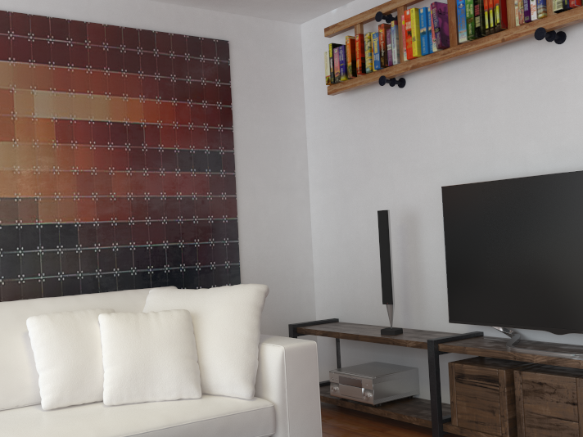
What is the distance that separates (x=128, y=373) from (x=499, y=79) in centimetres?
232

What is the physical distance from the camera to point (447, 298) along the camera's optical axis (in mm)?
3782

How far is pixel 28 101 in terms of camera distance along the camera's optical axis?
381 centimetres

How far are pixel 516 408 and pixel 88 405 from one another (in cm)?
189

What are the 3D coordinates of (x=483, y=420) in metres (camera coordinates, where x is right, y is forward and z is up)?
(0.89, 3.44, -0.94)

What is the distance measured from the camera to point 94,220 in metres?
4.00

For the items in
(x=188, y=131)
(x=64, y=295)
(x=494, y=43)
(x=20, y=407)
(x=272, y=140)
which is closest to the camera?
(x=20, y=407)

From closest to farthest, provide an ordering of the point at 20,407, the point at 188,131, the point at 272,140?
the point at 20,407 → the point at 188,131 → the point at 272,140

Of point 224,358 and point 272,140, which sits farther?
point 272,140

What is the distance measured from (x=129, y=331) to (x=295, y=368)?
0.70 m

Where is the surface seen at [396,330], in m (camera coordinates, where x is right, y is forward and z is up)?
(0.57, 4.02, -0.61)

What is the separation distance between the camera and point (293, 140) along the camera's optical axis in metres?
4.91

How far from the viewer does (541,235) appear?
11.0ft

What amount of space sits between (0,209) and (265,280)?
174 centimetres

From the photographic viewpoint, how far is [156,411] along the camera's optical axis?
8.99 feet

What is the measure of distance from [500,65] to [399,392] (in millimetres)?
1839

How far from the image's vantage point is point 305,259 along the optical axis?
16.1ft

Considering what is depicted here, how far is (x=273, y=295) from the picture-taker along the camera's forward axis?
4.74m

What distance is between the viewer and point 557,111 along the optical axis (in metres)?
3.49

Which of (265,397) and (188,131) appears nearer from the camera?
(265,397)

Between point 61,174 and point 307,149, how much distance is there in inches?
68.7

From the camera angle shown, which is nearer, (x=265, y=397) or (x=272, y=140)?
(x=265, y=397)

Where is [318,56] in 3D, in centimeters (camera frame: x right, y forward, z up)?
(18, 485, 108)
